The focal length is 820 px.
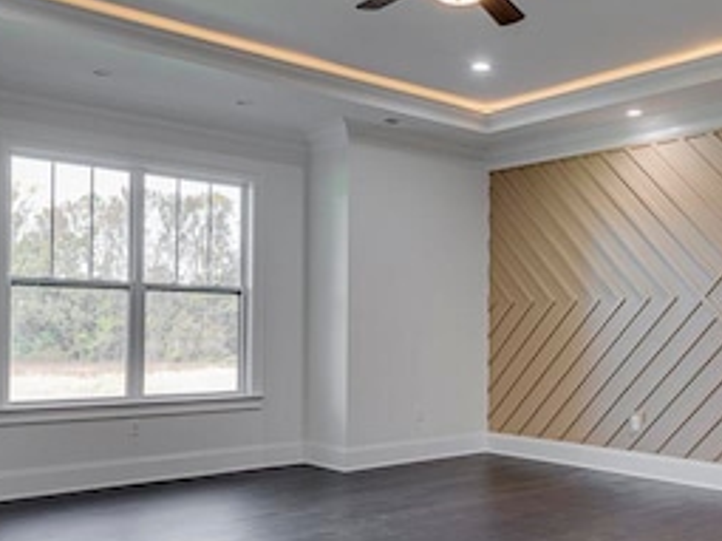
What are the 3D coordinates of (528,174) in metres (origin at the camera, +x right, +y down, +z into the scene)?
(1.54, -0.85, 7.34)

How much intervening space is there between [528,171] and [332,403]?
269 centimetres

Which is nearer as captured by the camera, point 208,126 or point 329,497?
point 329,497

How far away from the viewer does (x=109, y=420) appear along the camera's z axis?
6.31 m

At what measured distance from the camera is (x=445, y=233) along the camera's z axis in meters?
7.42

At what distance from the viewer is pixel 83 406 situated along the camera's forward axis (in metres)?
6.20

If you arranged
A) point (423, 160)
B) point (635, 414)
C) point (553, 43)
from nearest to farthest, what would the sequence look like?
point (553, 43) → point (635, 414) → point (423, 160)

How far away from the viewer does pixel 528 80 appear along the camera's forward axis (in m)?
6.00

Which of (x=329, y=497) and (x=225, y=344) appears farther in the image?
(x=225, y=344)

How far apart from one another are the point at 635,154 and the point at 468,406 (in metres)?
2.70

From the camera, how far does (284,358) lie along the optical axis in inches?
282

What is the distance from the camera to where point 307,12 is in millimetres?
4870

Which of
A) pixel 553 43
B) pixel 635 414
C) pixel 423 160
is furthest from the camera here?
pixel 423 160

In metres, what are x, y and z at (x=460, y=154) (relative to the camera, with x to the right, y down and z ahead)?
(0.94, -1.04, 7.53)

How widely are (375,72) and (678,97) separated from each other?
2139mm

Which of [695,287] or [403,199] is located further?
[403,199]

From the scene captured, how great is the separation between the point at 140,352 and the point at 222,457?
3.48 feet

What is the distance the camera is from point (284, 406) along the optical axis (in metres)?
7.14

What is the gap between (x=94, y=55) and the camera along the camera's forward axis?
17.1 ft

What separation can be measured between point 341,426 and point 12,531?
256 centimetres

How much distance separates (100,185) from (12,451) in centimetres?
198

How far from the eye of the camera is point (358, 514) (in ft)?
16.7

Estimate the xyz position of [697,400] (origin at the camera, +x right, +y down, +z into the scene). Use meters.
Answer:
(2.52, 0.97, 5.72)
